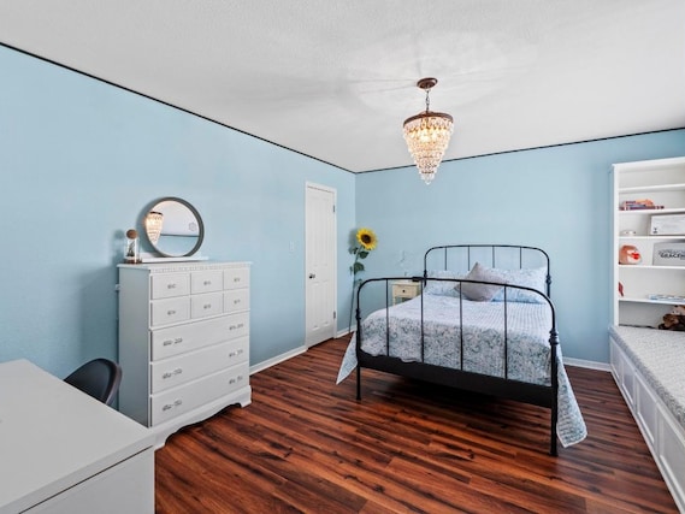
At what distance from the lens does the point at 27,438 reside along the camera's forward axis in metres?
0.91

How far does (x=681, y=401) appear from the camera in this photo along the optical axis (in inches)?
71.3

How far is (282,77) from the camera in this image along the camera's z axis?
2.33 metres

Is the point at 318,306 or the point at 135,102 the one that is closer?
the point at 135,102

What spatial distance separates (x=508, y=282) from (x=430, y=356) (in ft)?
4.93

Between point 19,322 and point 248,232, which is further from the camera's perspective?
point 248,232

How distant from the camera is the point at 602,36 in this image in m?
1.94

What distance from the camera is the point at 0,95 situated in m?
1.87

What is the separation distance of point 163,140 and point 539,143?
12.7 feet

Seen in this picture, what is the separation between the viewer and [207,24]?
1762mm

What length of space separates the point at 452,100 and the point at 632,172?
2.34 meters

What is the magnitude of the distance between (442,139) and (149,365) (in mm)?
2444

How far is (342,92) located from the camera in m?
2.55

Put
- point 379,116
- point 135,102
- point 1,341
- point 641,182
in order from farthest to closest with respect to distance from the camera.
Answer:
point 641,182 → point 379,116 → point 135,102 → point 1,341

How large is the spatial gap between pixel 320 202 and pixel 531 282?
2.68m

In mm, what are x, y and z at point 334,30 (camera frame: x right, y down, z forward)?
(-50, -1222, 1829)

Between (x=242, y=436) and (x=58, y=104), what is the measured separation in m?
2.52

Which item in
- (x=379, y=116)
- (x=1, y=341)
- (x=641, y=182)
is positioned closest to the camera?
(x=1, y=341)

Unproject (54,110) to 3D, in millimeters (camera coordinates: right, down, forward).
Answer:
(-1841, -938, 2080)

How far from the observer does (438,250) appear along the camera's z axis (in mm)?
4703

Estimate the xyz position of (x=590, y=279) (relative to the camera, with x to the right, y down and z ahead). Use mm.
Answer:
(2690, 249, 3821)

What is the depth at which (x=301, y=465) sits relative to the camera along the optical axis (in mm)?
2045
